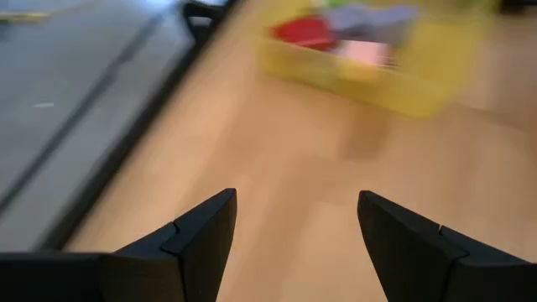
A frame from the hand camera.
Does aligning the hand with the red block at <304, 32> involve moving right? True or false?
=> True.
Ignoring left-right and up-down, how far ahead of the fingers along the approach axis is the red block at <304, 32> (centimeters)?
=> 26.1 centimeters.
